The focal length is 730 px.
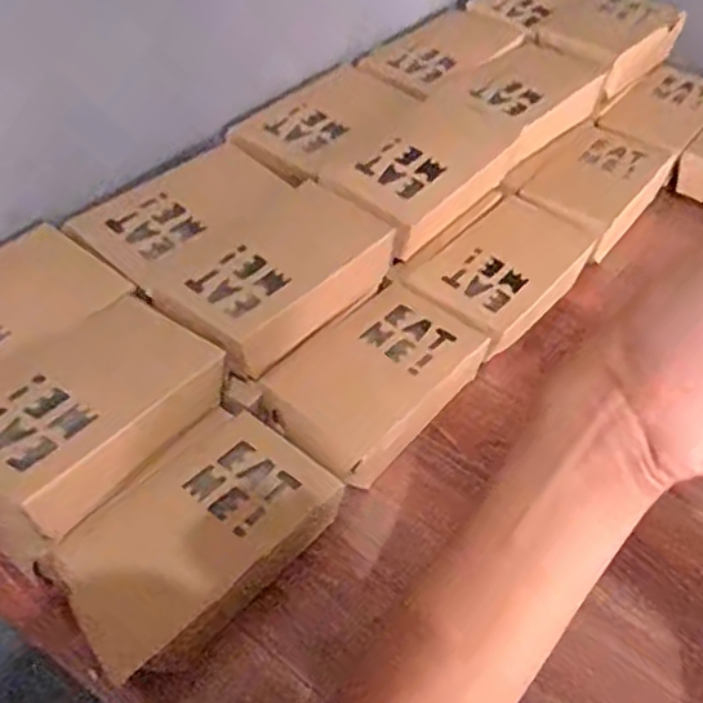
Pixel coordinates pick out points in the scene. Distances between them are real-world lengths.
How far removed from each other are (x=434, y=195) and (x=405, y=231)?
43 millimetres

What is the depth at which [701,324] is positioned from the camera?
0.191 meters

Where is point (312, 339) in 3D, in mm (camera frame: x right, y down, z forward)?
(-25, -6, 531)

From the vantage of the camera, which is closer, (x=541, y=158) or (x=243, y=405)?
(x=243, y=405)

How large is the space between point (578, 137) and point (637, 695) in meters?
0.520

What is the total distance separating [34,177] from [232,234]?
22.0cm

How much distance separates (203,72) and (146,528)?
1.407 feet

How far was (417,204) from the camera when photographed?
1.819 ft

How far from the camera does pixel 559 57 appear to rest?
0.705 m

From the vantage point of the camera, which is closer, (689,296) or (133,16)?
(689,296)

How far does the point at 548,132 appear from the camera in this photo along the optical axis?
0.669 metres

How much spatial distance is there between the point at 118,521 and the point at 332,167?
30.8 cm

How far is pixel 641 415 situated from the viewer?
8.57 inches

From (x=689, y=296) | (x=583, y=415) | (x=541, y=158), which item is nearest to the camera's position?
(x=689, y=296)

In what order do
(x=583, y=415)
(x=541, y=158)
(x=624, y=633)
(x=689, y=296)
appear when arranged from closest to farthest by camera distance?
(x=689, y=296), (x=583, y=415), (x=624, y=633), (x=541, y=158)

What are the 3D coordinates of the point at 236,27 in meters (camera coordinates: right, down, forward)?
(-0.093, -0.275, 0.685)

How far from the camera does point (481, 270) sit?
577 millimetres

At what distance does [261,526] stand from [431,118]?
0.376m

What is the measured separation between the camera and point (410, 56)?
705 millimetres

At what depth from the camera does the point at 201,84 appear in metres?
0.699

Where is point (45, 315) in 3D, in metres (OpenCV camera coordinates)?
(-0.186, -0.019, 0.486)

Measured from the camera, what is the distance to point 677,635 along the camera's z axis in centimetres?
41.7

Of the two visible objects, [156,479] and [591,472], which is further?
[156,479]
